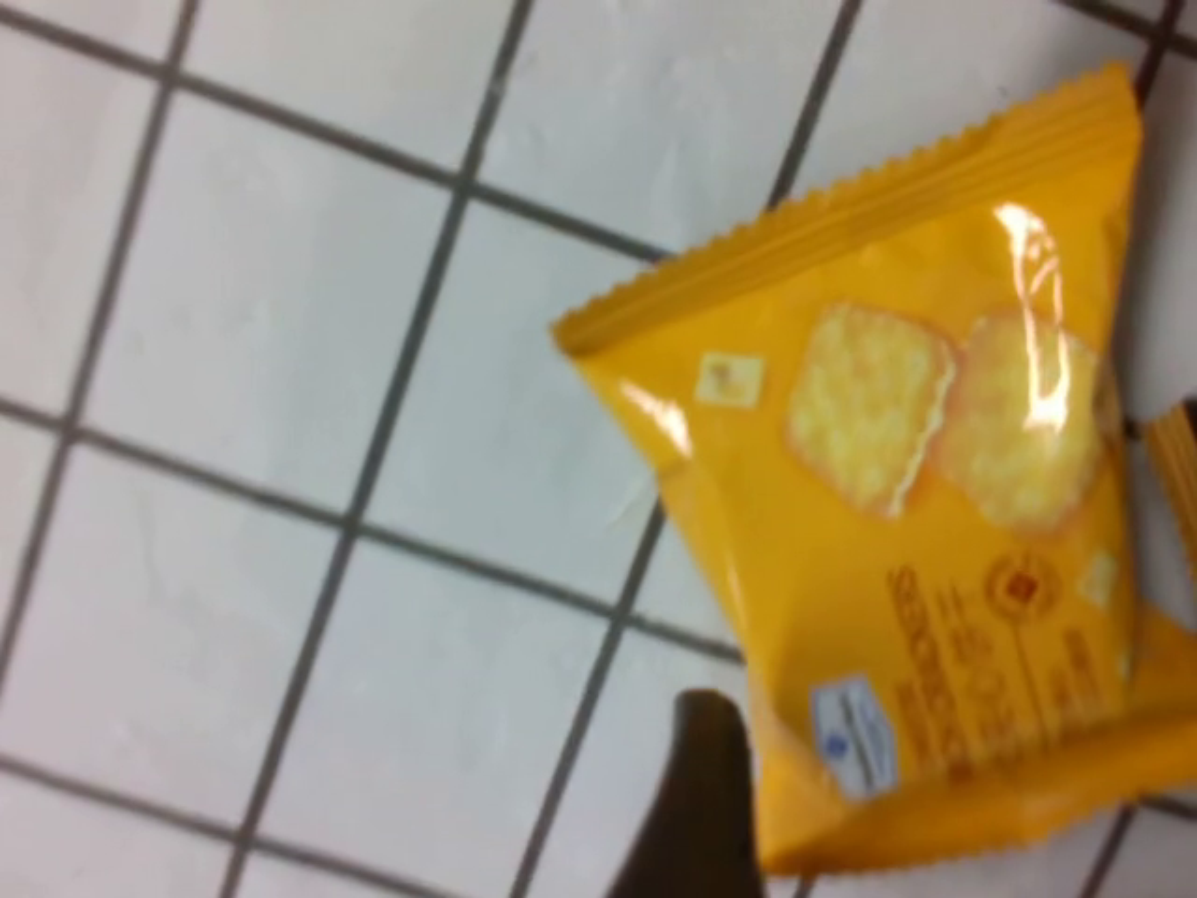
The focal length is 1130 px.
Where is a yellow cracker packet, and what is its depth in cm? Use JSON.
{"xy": [936, 543], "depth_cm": 14.8}
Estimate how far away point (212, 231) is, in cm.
15.7
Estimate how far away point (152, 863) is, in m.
0.174
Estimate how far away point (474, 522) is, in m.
0.164
